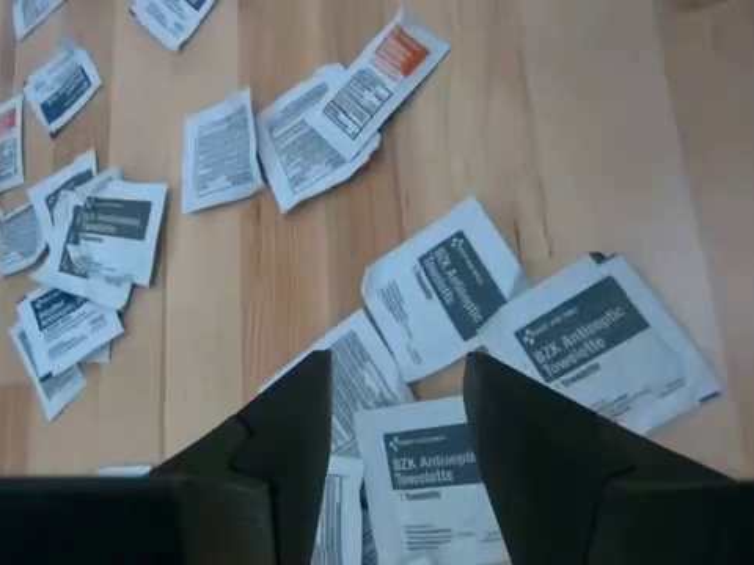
In the left-right direction, the dark label @ [596, 320] is displaced from the claw by seven centimetres to the right.
The dark label @ [596, 320] appears at a camera distance of seventeen centimetres.
